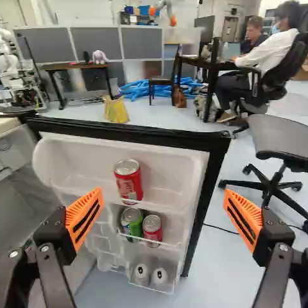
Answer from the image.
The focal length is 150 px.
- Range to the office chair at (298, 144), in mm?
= 710
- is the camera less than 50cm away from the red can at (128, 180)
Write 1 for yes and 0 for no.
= 1
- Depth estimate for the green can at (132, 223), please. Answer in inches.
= 17.1
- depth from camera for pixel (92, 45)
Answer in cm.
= 286.7
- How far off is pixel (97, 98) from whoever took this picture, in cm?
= 325.3
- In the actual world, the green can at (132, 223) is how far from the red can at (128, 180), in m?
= 0.176
